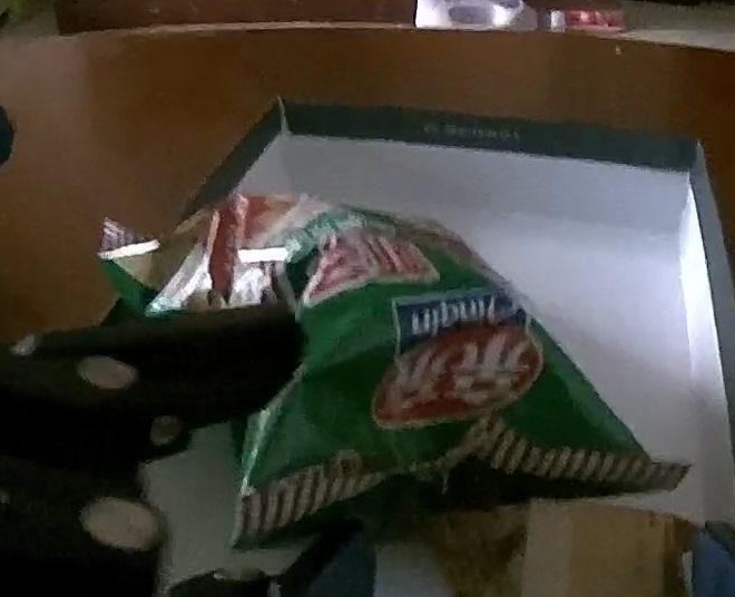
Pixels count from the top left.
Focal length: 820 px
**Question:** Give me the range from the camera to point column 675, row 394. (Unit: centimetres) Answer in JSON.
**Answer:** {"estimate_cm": 22.8}

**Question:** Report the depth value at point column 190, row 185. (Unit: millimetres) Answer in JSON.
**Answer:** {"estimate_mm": 345}

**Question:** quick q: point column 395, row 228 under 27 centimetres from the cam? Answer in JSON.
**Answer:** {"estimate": true}

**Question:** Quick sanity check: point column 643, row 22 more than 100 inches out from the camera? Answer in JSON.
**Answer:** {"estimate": false}

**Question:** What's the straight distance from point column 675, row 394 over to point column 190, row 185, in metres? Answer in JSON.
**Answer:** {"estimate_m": 0.215}

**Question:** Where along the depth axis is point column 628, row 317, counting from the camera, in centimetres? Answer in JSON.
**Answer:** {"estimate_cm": 25.6}

